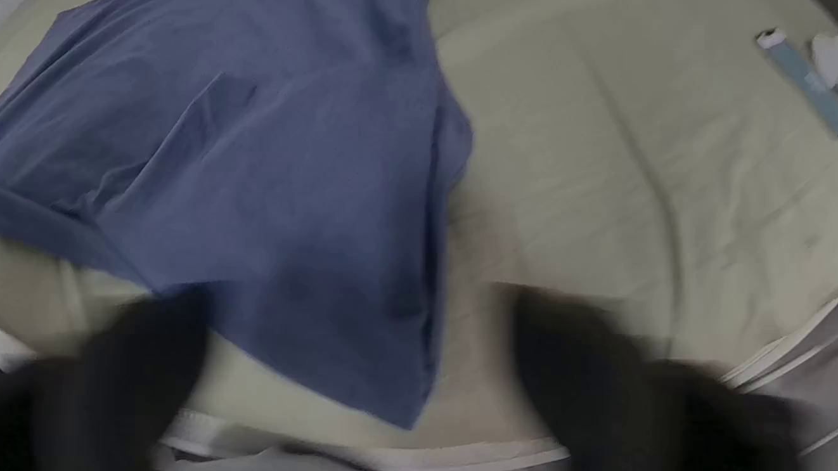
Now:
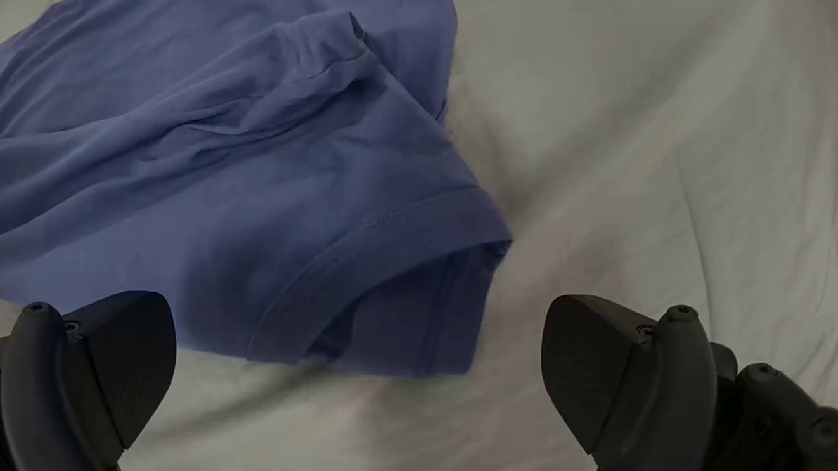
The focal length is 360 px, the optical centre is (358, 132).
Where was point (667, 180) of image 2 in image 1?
[556, 21]
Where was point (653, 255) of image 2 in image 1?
[548, 45]
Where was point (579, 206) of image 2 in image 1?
[502, 27]
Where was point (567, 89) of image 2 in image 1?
out of view
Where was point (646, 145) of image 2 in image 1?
[542, 8]
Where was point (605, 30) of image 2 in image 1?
out of view
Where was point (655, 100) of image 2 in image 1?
out of view
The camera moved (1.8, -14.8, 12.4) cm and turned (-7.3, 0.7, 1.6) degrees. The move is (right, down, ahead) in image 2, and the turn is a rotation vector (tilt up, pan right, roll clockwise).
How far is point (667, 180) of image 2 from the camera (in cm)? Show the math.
Match in image 1: (556, 21)
Lens distortion: too large to triangulate
Estimated depth: about 12.0 cm
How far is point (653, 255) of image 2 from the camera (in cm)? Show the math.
Match in image 1: (548, 45)
Lens distortion: too large to triangulate
Estimated depth: about 10.7 cm
